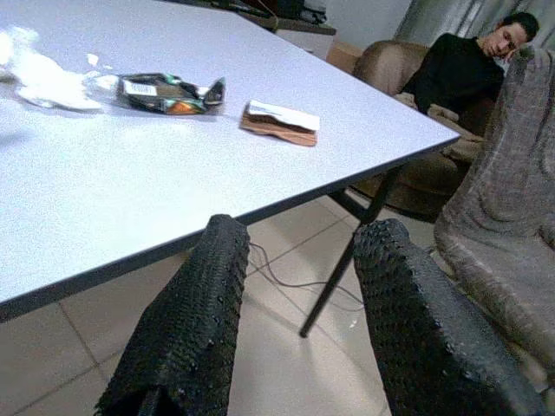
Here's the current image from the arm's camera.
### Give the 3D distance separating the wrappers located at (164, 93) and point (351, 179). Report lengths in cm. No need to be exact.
22 centimetres

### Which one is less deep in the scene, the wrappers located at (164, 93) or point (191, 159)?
Point (191, 159)

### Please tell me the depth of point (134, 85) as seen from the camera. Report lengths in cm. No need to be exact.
36 centimetres

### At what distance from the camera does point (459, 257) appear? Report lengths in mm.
864 millimetres

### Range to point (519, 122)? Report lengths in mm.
819 millimetres

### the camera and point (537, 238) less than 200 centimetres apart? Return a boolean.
True

